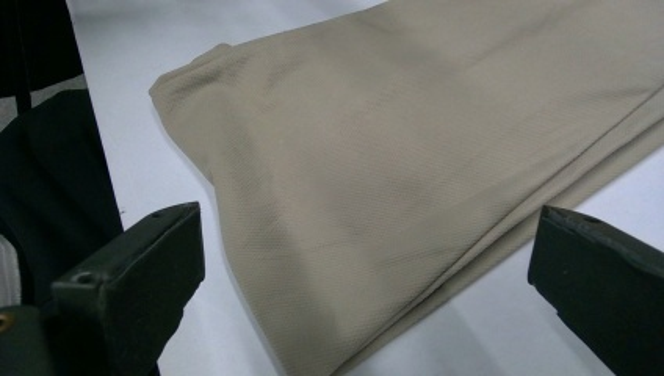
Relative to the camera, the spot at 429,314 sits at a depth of 12.4 centimeters.
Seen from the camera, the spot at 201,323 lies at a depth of 13.4 centimeters.
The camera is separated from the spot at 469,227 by 13.6 centimeters.
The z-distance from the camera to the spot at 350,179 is 15.6 centimeters.
